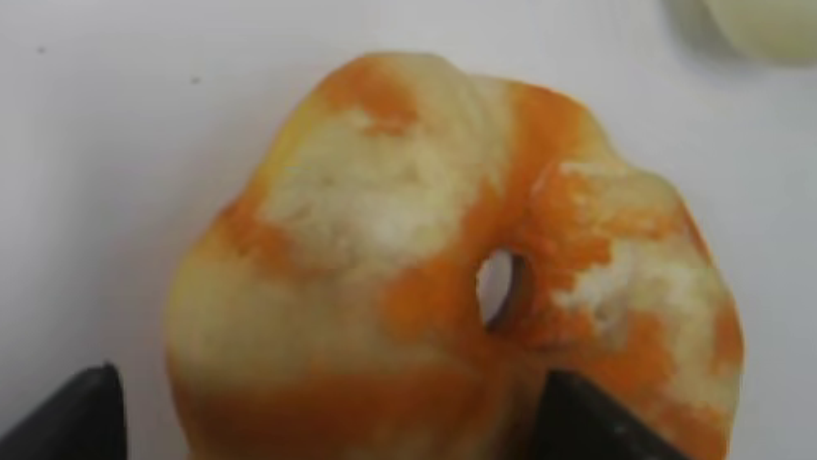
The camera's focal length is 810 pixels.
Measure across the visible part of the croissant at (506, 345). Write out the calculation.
Physical span ≈ 8.8 cm
Endpoints: (167, 345), (743, 345)
Span in the image = 743 − 167 = 576 px
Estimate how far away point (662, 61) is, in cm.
14.3
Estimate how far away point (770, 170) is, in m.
0.15
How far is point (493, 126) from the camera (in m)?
0.12
